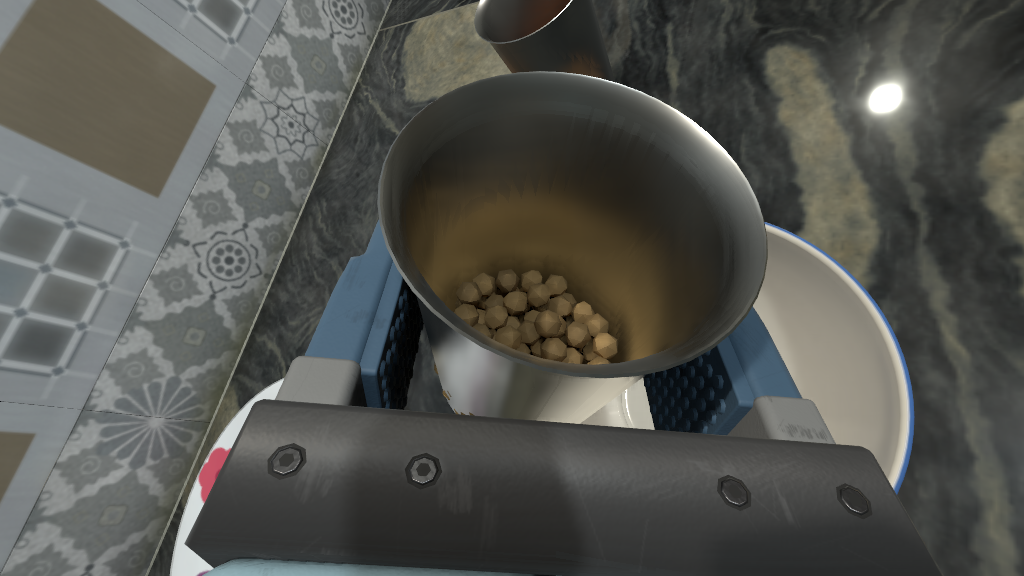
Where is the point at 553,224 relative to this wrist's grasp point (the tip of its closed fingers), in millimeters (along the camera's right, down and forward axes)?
(5, -16, 11)

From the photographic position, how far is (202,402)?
40.8 centimetres

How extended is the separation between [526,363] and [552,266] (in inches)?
3.72

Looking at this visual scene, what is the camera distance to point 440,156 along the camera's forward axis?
10.1 cm

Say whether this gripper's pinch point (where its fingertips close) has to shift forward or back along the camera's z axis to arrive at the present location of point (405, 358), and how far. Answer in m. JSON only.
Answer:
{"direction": "back", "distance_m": 0.023}

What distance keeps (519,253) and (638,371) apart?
0.091 meters

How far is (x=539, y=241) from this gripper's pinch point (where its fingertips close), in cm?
2.1

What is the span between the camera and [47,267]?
0.315m

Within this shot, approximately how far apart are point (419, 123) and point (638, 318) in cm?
8.1

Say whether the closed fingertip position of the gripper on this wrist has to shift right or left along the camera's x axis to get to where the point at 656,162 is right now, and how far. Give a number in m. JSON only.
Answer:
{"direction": "right", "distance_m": 0.027}

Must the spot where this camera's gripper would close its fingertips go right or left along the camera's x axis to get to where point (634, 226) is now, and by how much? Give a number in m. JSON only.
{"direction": "right", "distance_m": 0.026}

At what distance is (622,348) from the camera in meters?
0.141

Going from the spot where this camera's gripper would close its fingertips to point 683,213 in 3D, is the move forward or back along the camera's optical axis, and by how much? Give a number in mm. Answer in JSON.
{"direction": "back", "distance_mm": 23}

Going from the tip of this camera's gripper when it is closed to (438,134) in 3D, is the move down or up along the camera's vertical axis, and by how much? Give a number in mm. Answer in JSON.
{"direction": "up", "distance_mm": 29}

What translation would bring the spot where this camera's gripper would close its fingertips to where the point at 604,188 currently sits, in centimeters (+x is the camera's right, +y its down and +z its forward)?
(1.8, -2.3, -0.7)

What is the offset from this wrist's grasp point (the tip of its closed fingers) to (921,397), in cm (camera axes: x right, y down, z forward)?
(16.9, 5.2, 6.3)

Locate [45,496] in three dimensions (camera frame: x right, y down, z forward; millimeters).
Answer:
(-338, 151, 325)

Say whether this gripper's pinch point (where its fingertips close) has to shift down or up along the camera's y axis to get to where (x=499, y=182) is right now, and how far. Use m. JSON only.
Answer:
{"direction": "up", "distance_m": 0.025}

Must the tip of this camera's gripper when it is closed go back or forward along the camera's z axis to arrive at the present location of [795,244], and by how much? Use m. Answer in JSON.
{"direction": "forward", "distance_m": 0.045}

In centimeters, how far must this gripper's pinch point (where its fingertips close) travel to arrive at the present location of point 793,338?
14.0
